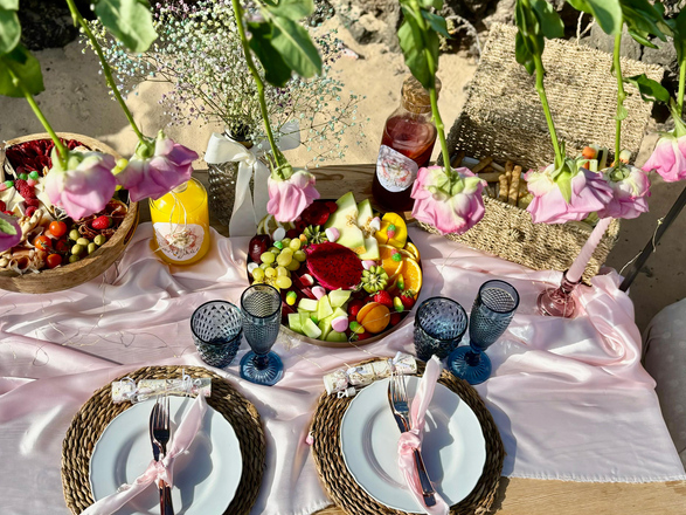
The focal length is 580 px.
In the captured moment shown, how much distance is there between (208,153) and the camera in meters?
1.50

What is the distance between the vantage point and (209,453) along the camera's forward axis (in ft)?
4.15

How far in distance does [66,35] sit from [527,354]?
3.25m

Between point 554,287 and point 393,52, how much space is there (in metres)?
2.36

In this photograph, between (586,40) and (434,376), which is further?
(586,40)

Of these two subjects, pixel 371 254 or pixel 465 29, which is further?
pixel 465 29

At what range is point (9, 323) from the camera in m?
1.53

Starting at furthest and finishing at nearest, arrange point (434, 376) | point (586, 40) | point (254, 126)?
point (586, 40) → point (254, 126) → point (434, 376)

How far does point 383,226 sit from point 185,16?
766 mm

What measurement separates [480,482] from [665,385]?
799 millimetres

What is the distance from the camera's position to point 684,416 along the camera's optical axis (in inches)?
65.2

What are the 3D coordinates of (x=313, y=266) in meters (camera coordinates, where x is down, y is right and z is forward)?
(0.02, -0.08, 1.53)

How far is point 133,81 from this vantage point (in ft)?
10.9

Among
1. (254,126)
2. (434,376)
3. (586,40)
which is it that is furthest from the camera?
(586,40)

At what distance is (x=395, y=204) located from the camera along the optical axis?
5.96 feet

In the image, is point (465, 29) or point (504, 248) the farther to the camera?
point (465, 29)

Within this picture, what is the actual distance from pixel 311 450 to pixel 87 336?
0.67 meters

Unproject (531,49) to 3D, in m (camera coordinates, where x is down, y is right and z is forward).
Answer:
(-0.26, 0.24, 0.71)

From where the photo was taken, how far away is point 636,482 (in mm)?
1366

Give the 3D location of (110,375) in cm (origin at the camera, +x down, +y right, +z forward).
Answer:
(28, -55, 141)

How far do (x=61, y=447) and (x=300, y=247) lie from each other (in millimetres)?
740

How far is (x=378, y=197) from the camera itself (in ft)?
6.09

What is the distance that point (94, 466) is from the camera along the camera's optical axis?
1.22 meters
